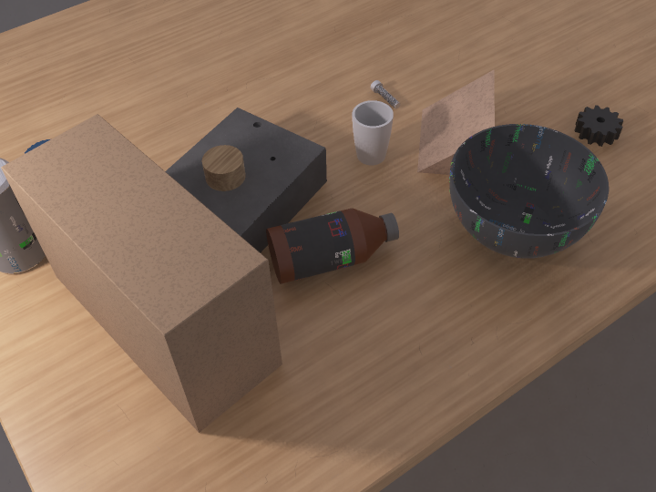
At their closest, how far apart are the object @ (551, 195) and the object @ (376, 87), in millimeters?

165 millimetres

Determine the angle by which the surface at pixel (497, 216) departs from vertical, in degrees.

90 degrees

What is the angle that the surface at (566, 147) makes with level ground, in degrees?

85 degrees

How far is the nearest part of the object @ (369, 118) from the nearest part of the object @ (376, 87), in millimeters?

68 millimetres

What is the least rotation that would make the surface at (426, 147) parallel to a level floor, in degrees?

41 degrees

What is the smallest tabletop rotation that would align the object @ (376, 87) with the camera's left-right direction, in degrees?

57 degrees

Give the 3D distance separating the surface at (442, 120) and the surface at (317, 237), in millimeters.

269 millimetres

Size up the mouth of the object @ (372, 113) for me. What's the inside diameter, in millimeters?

43 millimetres

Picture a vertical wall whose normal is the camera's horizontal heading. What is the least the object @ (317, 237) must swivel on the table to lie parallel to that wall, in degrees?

17 degrees

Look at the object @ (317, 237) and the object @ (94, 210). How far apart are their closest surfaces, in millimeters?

57 millimetres

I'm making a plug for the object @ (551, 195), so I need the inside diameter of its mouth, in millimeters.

160 millimetres

